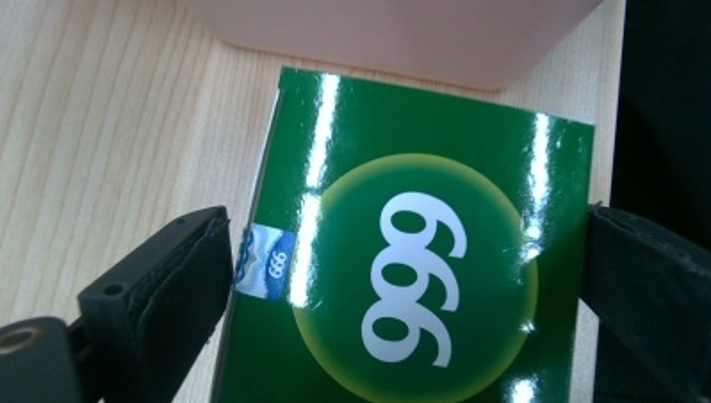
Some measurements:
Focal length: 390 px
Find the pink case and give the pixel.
column 396, row 29
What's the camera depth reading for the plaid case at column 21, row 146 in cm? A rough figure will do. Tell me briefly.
No plaid case in view, so I can't say.
